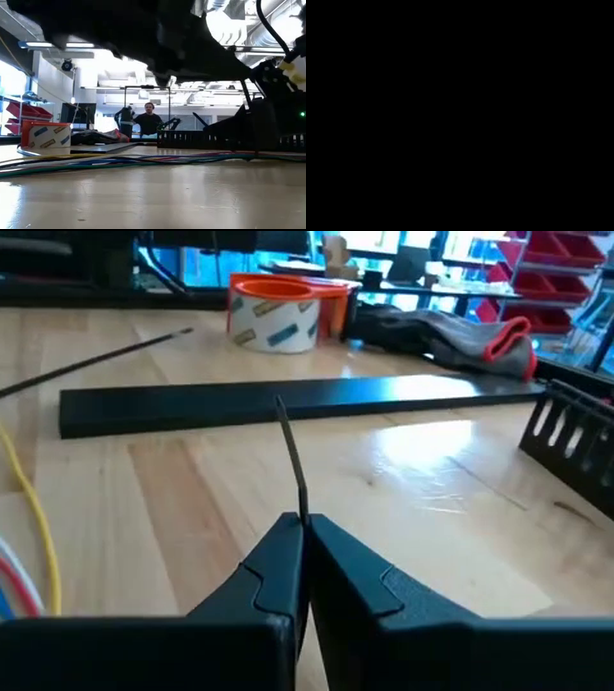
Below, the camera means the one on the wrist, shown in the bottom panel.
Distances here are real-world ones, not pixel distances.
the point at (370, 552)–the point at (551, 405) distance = 23.0 cm
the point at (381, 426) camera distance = 28.6 cm
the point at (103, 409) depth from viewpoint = 23.0 cm
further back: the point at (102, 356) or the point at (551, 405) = the point at (102, 356)
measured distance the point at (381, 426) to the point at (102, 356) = 23.3 cm
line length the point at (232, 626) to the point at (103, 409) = 23.0 cm
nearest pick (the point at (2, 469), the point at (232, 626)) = the point at (232, 626)
